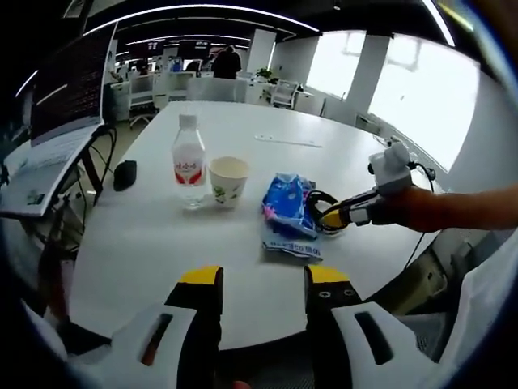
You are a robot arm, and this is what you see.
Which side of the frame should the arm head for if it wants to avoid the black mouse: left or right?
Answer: right
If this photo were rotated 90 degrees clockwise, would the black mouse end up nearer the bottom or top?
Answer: top
